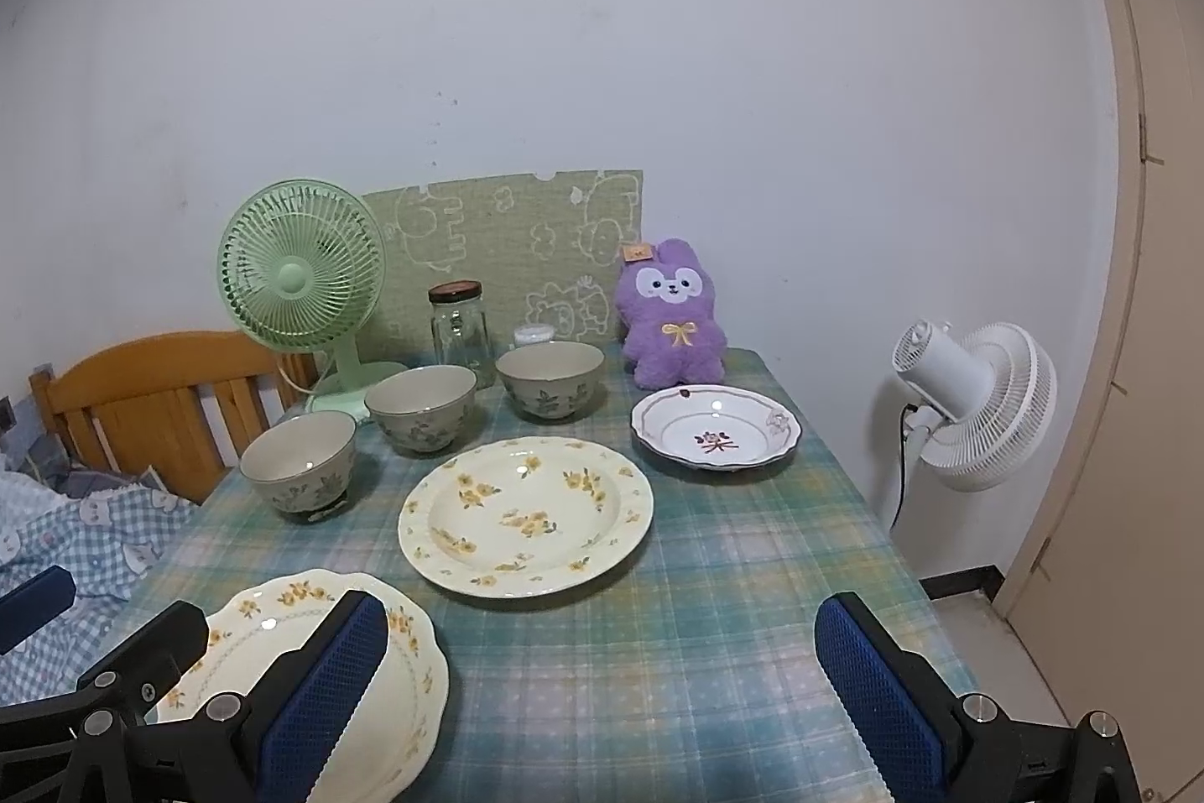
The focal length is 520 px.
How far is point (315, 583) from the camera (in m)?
0.330
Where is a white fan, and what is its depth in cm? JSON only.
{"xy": [987, 386], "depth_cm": 61.6}
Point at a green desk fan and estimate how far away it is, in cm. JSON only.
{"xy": [302, 250], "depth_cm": 47.8}
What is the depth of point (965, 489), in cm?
65.3
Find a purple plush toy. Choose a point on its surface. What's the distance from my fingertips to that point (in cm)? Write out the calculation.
Where the fingertips would meet: at (604, 591), depth ~ 12.9 cm
Purple plush toy: at (666, 295), depth ~ 65.4 cm
Ahead = object depth - fingertip depth = 65.4 - 12.9 = 52.5 cm
Right of the fingertips ~ 8.6 cm
Down from the fingertips ~ -23.6 cm
Distance = sqrt(ahead**2 + right**2 + down**2) = sqrt(52.5**2 + 8.6**2 + (-23.6)**2) = 58.2 cm
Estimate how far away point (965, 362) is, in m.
0.619
